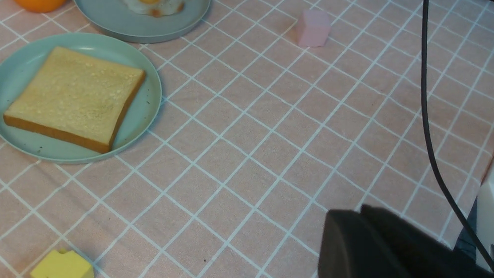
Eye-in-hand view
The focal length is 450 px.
(1) Can you tell me whether the pink cube located at [313, 23] or the mint-green plate located at [15, 73] is smaller in real life?
Solution: pink cube
(2) From the camera's view, to reach the pale plate located at [135, 27], which way must the mint-green plate located at [15, 73] travel horizontally?
Solution: right
(3) Would a person carrying the mint-green plate located at [15, 73] over to the pink cube located at [313, 23] have to move it toward the right or the left side of the photo?
Solution: right
